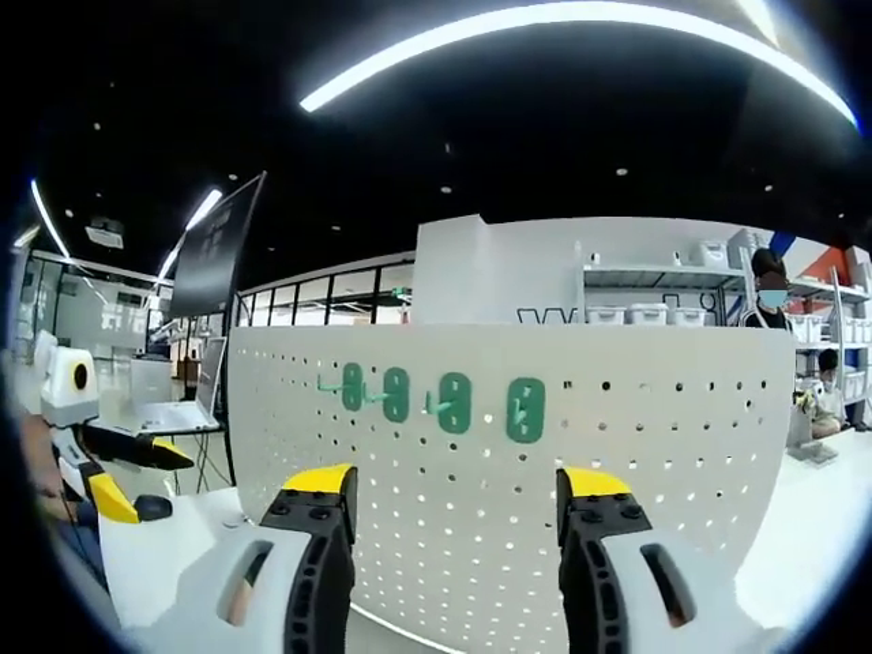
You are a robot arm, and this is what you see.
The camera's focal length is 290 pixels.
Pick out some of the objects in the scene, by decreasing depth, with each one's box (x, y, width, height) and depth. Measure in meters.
- metal shelf: [583, 264, 160, 26], 2.034 m
- white storage bin: [586, 307, 39, 19], 1.866 m
- white storage bin: [628, 304, 40, 22], 1.712 m
- white storage bin: [668, 308, 39, 19], 1.608 m
- white pegboard: [229, 326, 565, 327], 0.202 m

